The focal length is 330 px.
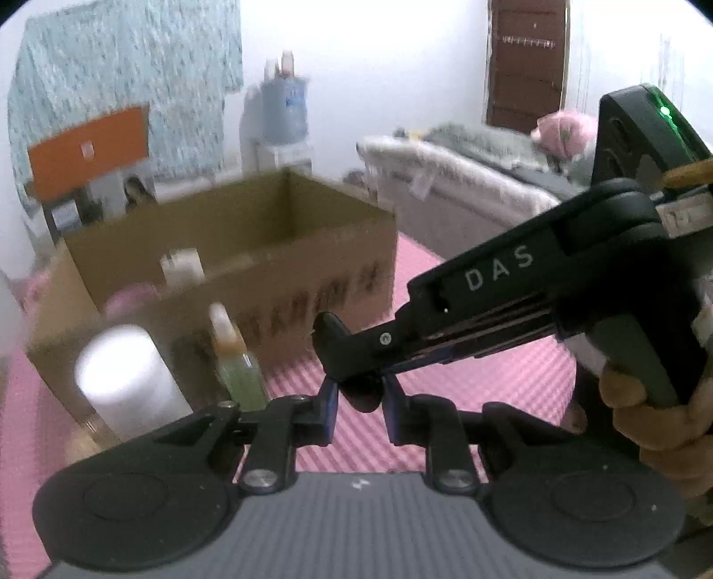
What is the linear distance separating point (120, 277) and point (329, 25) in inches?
81.80

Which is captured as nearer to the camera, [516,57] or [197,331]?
[197,331]

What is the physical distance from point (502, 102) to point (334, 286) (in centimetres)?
315.7

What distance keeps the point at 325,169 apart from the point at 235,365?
212.3 cm

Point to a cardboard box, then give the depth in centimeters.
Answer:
[250, 267], 20.8 centimeters

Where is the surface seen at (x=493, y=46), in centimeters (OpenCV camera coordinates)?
(124.4, -237.6, 218.8)

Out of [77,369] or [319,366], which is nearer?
[77,369]

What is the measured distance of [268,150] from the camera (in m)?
1.652

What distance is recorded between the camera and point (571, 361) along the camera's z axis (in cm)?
28.6

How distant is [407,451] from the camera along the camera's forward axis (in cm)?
21.6

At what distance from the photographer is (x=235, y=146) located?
1.685 m

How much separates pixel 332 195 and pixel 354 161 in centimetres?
204.8

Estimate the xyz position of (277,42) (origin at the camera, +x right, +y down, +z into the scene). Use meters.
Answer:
(-0.467, -1.509, 1.436)

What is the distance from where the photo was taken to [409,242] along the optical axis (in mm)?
461

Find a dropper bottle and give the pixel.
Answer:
[239, 361]

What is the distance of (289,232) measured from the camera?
456mm

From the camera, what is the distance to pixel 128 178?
2.959 ft

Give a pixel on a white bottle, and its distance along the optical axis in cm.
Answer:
[127,379], 13.0 cm

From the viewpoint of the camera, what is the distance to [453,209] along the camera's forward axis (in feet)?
2.237

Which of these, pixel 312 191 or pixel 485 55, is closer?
pixel 312 191

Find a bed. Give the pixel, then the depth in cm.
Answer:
(468, 187), 61.3 cm

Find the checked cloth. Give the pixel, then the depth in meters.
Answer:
[490, 379], 0.268 meters
